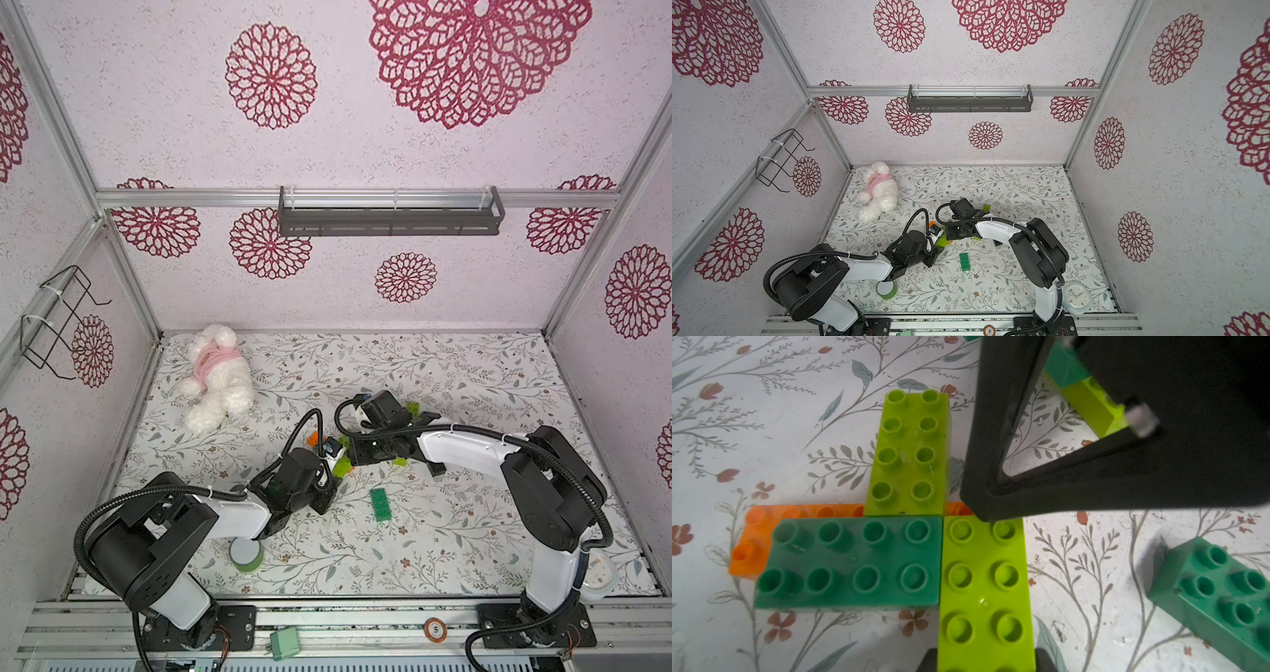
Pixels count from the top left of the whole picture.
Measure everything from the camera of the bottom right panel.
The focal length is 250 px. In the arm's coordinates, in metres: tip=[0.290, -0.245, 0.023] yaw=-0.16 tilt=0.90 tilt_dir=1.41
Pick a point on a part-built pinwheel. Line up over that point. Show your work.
Part-built pinwheel: at (904, 537)
Going straight down, the gripper lands at: (991, 661)
Gap right in the picture ≈ -0.033 m
Gap up in the picture ≈ 0.040 m
Picture right, in the arm's axes = (cos(yaw), sin(yaw)) = (cos(-0.16), sin(-0.16)) = (0.987, -0.159)
Picture up, in the arm's axes = (-sin(yaw), cos(yaw)) = (0.159, 0.987)
Move = gap right × picture right + gap up × picture up = -0.033 × (0.987, -0.159) + 0.040 × (0.159, 0.987) = (-0.026, 0.045) m
Goal = tip + move = (0.290, -0.245) + (-0.026, 0.045) = (0.264, -0.200) m
Length of the move = √((-0.026)² + 0.045²) = 0.052 m
Lined up before moving (within 0.02 m)? 0.052 ≥ 0.02, so no
